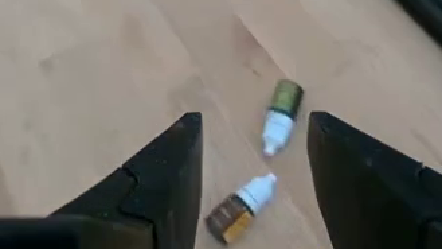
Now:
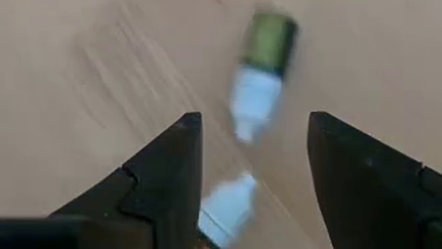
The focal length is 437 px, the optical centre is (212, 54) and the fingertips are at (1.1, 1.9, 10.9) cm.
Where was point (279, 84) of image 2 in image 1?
[291, 122]
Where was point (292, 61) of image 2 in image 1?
[299, 113]
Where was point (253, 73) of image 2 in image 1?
[276, 115]
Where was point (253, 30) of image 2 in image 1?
[277, 91]
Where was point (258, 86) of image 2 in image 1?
[279, 122]
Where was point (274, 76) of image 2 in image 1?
[289, 117]
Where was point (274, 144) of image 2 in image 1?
[288, 157]
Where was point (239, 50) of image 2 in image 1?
[269, 103]
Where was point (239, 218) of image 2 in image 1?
[264, 198]
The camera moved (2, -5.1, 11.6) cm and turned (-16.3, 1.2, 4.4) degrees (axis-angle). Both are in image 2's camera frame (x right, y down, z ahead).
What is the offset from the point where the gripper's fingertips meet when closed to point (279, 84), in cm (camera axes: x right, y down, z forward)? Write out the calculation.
Same point in image 1: (291, 122)
Lens distortion: small
Without the rotation = (291, 122) rotated by (16.3, -1.2, -4.4) degrees = (282, -9)
Shift in y = -9 − 84 = -93 px
Pixels from centre = -9 − 54 = -63 px
Depth = (focal length × move down − pixels from centre × move ahead) ÷ shift = (437 × (-5.1) − (-63) × 11.6) ÷ (-93) = (-2228.7 − (-730.8)) ÷ (-93) = -1497.9 ÷ (-93) = 16.1 cm
Right of the camera = (x − centre x) × depth ÷ focal length = (279 − 212) × 16.1 ÷ 437 = 2.5 cm
Down from the camera = (y − centre y) × depth ÷ focal length = (84 − 54) × 16.1 ÷ 437 = 1.1 cm
Offset = (right, down, depth) − fingertips = (2.5, 1.1, 16.1) − (1.1, 1.9, 10.9) = (1.4, -0.8, 5.2) cm
Is that point where the fingertips would close? no
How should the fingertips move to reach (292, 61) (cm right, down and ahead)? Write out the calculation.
Same point in image 1: (299, 113)
Lens distortion: small
Without the rotation = (299, 113) rotated by (16.3, -1.2, -4.4) degrees = (289, -19)
Shift in y = -19 − 61 = -80 px
Pixels from centre = -19 − 54 = -73 px
Depth = (focal length × move down − pixels from centre × move ahead) ÷ shift = (437 × (-5.1) − (-73) × 11.6) ÷ (-80) = (-2228.7 − (-846.8)) ÷ (-80) = -1381.9 ÷ (-80) = 17.3 cm
Right of the camera = (x − centre x) × depth ÷ focal length = (292 − 212) × 17.3 ÷ 437 = 3.2 cm
Down from the camera = (y − centre y) × depth ÷ focal length = (61 − 54) × 17.3 ÷ 437 = 0.3 cm
Offset = (right, down, depth) − fingertips = (3.2, 0.3, 17.3) − (1.1, 1.9, 10.9) = (2.1, -1.6, 6.4) cm
Is that point where the fingertips would close? no
